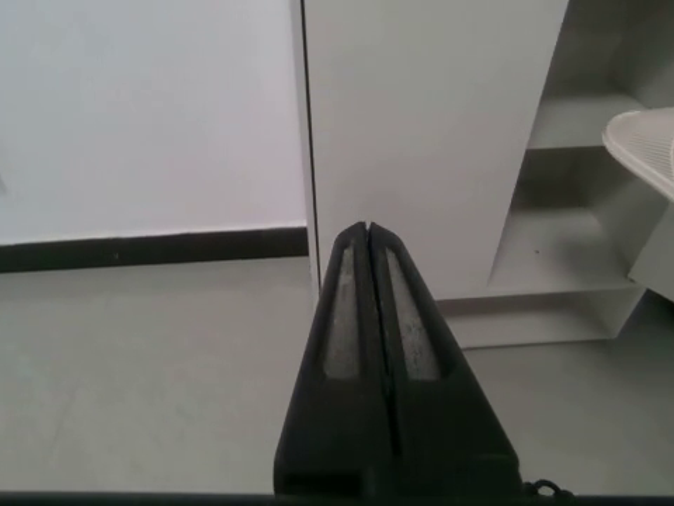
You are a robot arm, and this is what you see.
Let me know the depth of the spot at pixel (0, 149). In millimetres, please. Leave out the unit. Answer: 629
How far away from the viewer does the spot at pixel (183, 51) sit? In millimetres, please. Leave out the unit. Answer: 572
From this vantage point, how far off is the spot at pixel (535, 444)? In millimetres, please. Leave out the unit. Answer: 581
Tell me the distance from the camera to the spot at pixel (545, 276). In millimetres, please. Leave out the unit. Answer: 605
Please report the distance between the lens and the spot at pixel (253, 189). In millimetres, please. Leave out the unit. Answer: 703
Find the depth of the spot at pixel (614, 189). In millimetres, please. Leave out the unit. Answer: 618
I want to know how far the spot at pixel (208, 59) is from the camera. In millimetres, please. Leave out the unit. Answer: 580
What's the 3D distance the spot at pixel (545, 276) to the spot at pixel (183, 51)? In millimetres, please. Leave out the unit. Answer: 548
